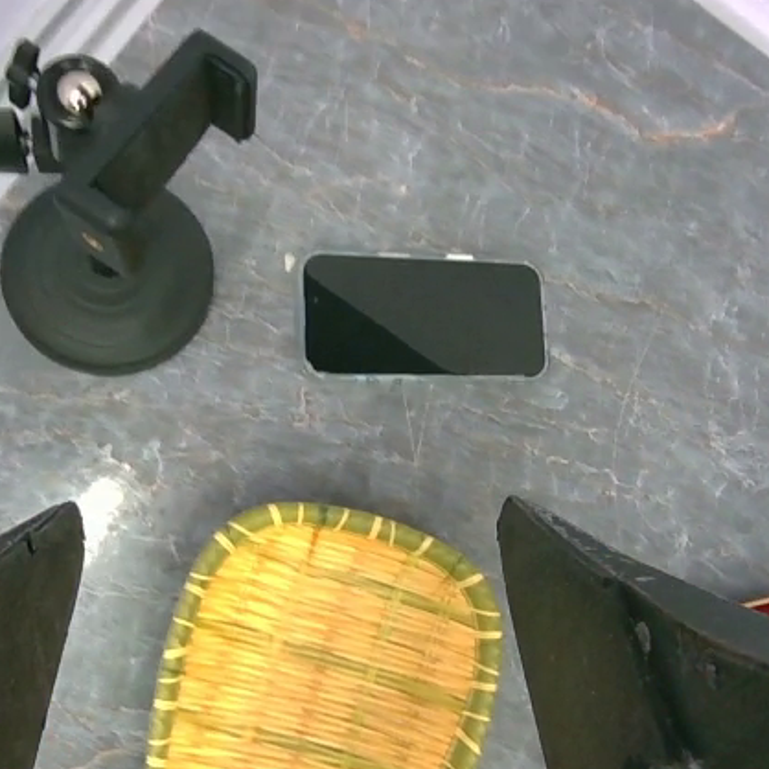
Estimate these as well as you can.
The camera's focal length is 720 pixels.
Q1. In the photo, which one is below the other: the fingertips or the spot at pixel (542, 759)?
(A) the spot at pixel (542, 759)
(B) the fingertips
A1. (A)

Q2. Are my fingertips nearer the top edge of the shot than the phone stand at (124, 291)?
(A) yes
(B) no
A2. (B)

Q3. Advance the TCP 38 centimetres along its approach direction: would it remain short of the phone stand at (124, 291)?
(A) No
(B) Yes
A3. (A)

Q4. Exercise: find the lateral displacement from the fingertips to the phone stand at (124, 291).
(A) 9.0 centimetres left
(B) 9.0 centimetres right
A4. (A)

